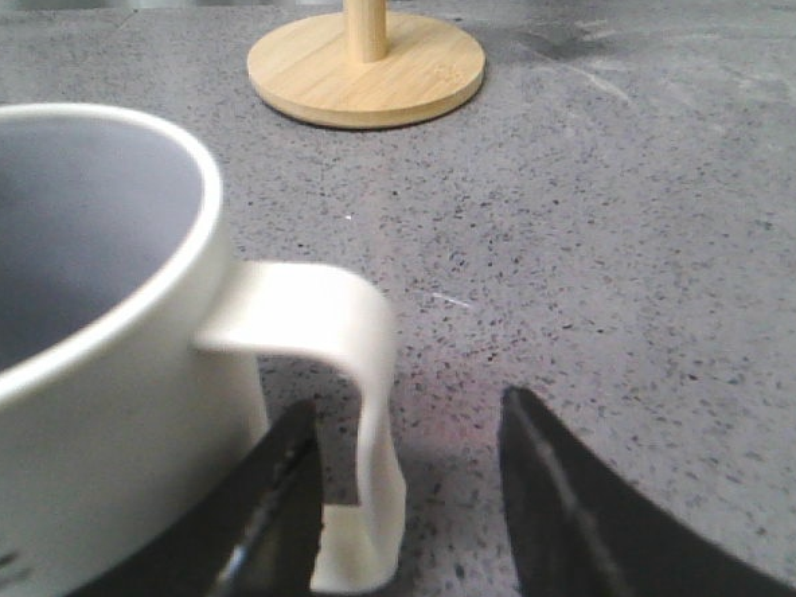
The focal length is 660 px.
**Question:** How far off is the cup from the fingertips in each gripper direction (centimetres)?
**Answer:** 3.5 cm left, 3.7 cm up, 2.8 cm back

